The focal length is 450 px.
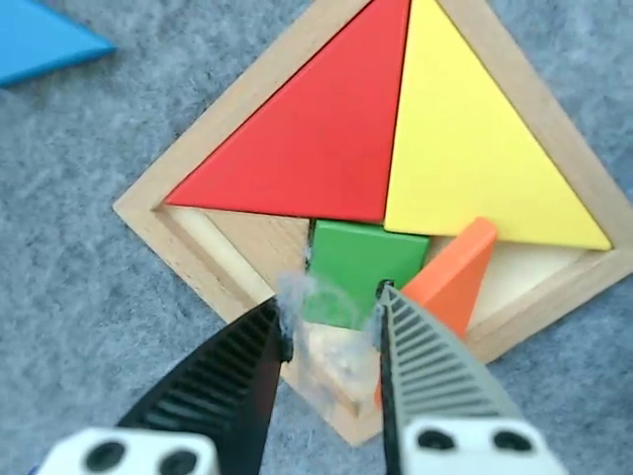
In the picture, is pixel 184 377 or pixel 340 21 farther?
pixel 340 21

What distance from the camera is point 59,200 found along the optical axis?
0.149 meters

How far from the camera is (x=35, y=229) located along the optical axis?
0.153 metres

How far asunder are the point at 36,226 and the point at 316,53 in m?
0.110

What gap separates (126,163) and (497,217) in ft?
0.383

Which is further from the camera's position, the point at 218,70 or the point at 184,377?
the point at 218,70

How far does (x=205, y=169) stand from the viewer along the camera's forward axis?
0.134 m

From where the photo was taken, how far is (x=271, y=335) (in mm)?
114

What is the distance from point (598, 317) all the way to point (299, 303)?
0.339 ft

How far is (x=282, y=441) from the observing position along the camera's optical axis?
17.4cm

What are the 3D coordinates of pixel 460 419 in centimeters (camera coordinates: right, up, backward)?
(2.5, -3.1, -7.8)

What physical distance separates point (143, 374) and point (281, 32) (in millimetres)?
128

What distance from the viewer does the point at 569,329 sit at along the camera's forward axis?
153 mm

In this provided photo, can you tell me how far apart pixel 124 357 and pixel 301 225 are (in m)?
0.086

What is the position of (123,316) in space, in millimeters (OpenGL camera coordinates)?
(-69, -28, -161)

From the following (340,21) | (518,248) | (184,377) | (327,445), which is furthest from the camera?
(327,445)

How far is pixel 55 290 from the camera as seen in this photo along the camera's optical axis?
0.159 metres

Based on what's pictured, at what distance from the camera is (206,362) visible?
0.097 m

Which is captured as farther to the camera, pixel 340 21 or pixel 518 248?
pixel 518 248

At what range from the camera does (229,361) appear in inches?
3.92

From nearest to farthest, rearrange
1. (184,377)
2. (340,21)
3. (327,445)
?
(184,377) → (340,21) → (327,445)

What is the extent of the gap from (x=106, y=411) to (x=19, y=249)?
0.069 meters

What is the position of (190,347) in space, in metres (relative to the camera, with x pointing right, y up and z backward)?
(-0.046, -0.040, -0.163)
